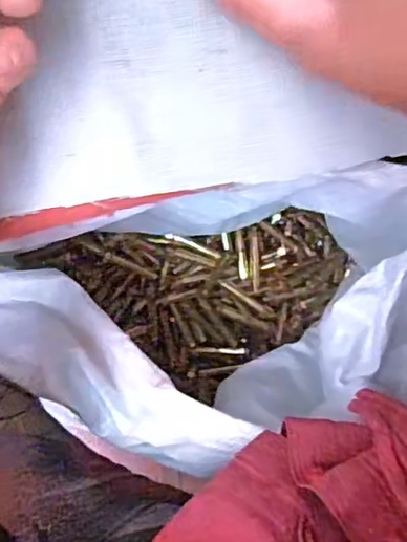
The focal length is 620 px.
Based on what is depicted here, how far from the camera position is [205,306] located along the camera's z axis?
0.575 m

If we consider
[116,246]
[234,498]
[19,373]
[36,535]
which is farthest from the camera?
[116,246]

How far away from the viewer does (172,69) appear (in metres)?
0.246

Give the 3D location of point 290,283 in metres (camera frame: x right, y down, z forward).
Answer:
(0.077, 0.010, 0.572)

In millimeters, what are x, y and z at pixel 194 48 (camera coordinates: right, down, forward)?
(-4, -90, 244)

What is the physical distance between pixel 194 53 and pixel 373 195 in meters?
0.158

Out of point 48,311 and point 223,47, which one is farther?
point 48,311

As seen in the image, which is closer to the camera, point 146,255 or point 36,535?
point 36,535

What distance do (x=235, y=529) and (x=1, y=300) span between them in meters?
0.247

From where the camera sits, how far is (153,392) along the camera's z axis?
36.8 centimetres

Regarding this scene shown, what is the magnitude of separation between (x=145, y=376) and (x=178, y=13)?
0.215 meters

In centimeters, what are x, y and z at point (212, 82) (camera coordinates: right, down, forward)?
(0.4, -7.7, 24.7)

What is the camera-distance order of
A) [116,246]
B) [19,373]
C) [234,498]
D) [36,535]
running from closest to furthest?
1. [234,498]
2. [36,535]
3. [19,373]
4. [116,246]

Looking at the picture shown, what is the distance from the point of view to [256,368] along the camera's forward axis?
0.487 metres

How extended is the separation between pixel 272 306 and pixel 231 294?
0.040m

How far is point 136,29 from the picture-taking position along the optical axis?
241mm

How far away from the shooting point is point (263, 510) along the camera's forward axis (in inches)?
11.02

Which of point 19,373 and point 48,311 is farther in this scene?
point 48,311

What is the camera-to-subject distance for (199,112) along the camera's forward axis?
9.81 inches

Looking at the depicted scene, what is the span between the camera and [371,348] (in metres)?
0.377

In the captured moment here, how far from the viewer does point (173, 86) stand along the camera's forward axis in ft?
0.809

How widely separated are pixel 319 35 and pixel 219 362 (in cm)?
45.7
